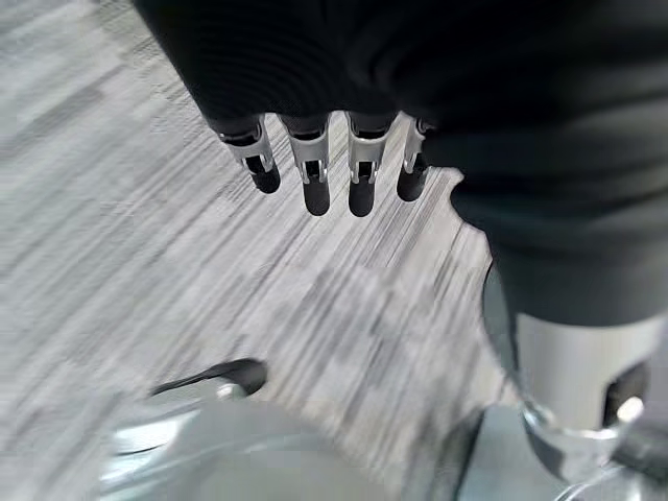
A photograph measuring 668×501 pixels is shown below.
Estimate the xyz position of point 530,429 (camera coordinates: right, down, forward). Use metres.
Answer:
(0.051, 0.044, 0.089)

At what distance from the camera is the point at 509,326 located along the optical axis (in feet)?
0.256

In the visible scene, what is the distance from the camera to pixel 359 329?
2.128 feet

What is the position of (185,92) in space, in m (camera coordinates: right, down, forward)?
(-0.280, -0.316, 0.587)

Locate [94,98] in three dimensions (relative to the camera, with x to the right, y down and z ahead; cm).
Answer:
(-38.9, -26.8, 51.4)

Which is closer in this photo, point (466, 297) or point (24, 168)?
point (24, 168)

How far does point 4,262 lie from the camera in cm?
42.1

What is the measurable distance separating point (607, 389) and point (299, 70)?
92mm

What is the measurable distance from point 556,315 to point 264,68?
76 millimetres

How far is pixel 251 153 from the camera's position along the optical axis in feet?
0.388

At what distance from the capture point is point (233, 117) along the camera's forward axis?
79 millimetres

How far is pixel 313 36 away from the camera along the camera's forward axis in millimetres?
56

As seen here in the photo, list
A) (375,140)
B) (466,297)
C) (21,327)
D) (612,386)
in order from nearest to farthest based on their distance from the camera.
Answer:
(612,386)
(375,140)
(21,327)
(466,297)

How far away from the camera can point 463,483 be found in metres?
0.640

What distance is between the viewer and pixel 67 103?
0.494 meters

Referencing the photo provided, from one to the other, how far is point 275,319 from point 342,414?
0.212m

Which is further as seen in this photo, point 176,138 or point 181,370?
point 176,138

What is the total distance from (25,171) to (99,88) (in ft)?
0.578

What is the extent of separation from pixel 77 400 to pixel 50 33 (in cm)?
55.5

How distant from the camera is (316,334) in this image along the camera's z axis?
602 millimetres

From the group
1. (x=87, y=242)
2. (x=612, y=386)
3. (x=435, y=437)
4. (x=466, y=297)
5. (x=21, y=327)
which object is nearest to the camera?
(x=612, y=386)

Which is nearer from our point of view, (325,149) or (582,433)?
(582,433)

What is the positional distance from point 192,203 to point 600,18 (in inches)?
23.08
